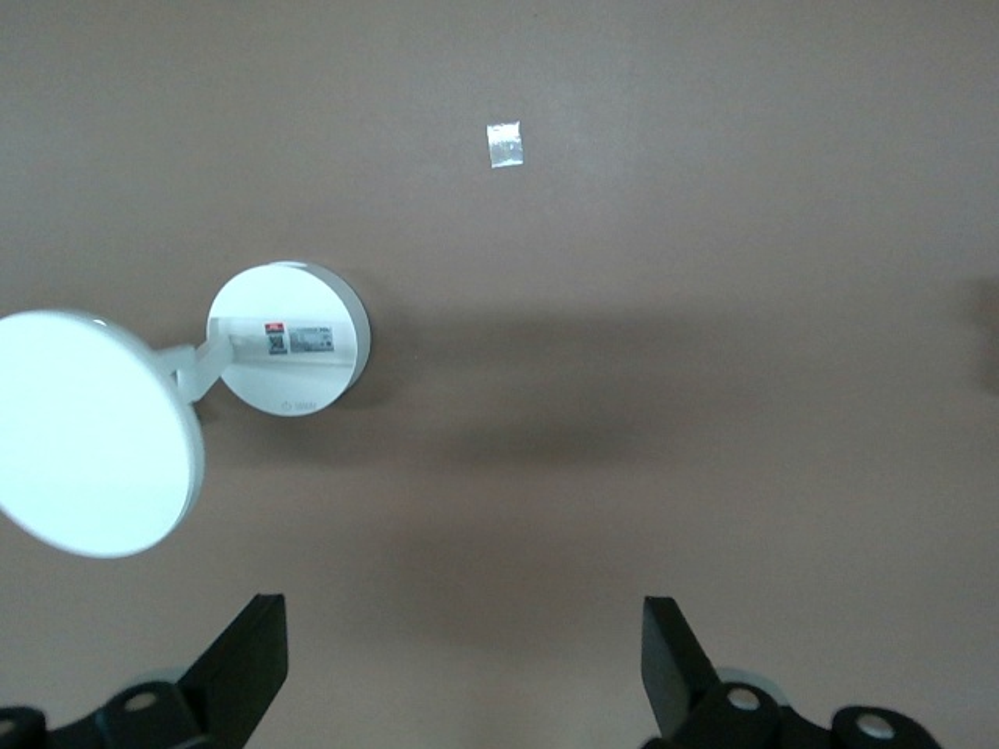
Test item: indicate whether the white round-based stand near (291, 344) is located left or right of the gripper.

left

How much farther forward along the approach axis is the white round-based stand near (291, 344) than the fingertips?

12.2 inches

